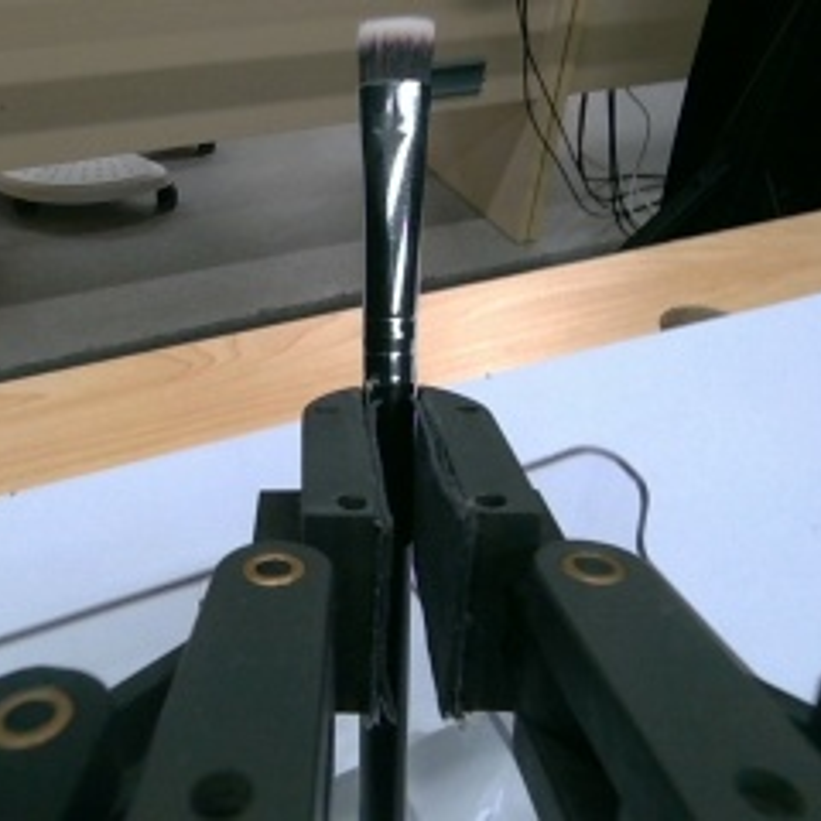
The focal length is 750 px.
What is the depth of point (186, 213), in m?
1.774
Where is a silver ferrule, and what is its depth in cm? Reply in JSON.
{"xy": [391, 100], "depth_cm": 9.6}
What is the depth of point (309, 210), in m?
1.795
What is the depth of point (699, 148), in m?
1.311
